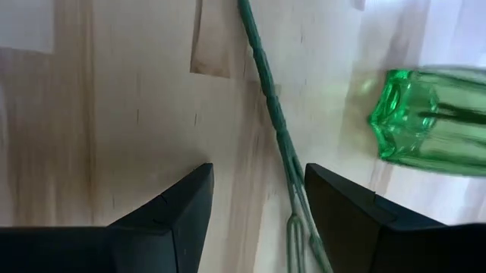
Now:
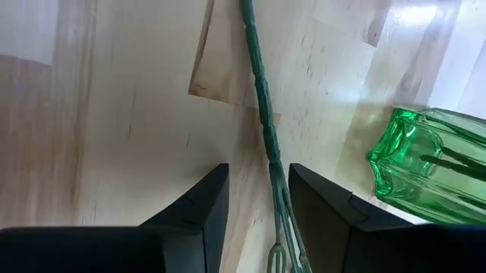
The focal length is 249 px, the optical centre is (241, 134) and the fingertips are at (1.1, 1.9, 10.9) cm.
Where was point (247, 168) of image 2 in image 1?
[255, 143]
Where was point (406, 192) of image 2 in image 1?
[410, 149]
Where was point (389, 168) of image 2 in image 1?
[390, 128]
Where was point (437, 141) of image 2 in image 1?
[433, 95]
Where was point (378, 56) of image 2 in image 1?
[366, 20]
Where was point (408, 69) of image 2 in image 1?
[395, 30]
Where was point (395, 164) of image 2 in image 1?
[395, 124]
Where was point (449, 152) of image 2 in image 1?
[445, 105]
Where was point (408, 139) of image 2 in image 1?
[405, 97]
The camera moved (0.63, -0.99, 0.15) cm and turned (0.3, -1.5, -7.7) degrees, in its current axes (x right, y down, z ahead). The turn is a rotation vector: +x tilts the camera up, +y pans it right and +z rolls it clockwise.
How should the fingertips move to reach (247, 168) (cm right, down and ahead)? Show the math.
Match in image 1: (255, 143)
Lens distortion: small
With the camera's turn undone = (255, 143) rotated by (-0.3, 1.5, 7.7) degrees = (260, 147)
Parallax in y = 147 - 168 = -21 px
Pixels from centre = 147 - 134 = 13 px
Depth = (focal length * move down - pixels from centre * move ahead) / parallax = (249 * (-0.99) - 13 * 0.15) / (-21) = (-246.51 - 1.95) / (-21) = -248.46 / (-21) = 11.8 cm
Right of the camera = (x - centre x) * depth / focal length = (247 - 241) * 11.8 / 249 = 0.3 cm
Down from the camera = (y - centre y) * depth / focal length = (168 - 134) * 11.8 / 249 = 1.6 cm
Offset = (right, down, depth) - fingertips = (0.3, 1.6, 11.8) - (1.1, 1.9, 10.9) = (-0.8, -0.3, 0.9) cm
Between the fingers? maybe
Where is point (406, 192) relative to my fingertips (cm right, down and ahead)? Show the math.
Match in image 1: (410, 149)
Lens distortion: small
With the camera's turn undone = (410, 149) rotated by (-0.3, 1.5, 7.7) degrees = (416, 174)
Parallax in y = 174 - 192 = -18 px
Pixels from centre = 174 - 134 = 40 px
Depth = (focal length * move down - pixels from centre * move ahead) / parallax = (249 * (-0.99) - 40 * 0.15) / (-18) = (-246.51 - 6) / (-18) = -252.51 / (-18) = 14.0 cm
Right of the camera ≈ 9.4 cm
Down from the camera ≈ 3.3 cm
Offset = (right, down, depth) - fingertips = (9.4, 3.3, 14.0) - (1.1, 1.9, 10.9) = (8.3, 1.4, 3.1) cm
Between the fingers? no
